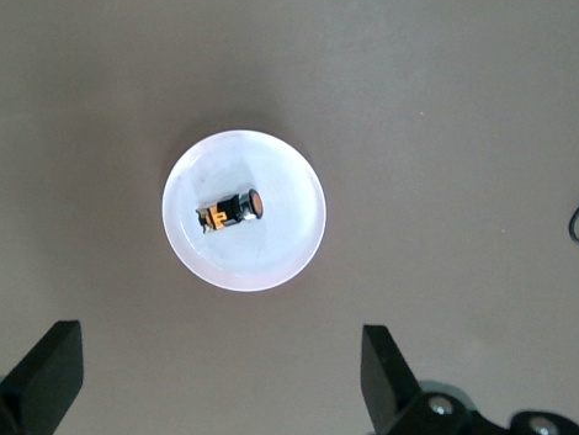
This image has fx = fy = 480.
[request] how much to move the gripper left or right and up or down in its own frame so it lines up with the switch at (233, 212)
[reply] 1.2 cm left and 3.5 cm down
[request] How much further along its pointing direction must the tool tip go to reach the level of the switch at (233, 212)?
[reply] around 34.7 cm
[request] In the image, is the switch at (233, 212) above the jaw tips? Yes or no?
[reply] yes
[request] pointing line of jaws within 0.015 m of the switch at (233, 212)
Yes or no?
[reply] no
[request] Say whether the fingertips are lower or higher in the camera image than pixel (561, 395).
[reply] higher
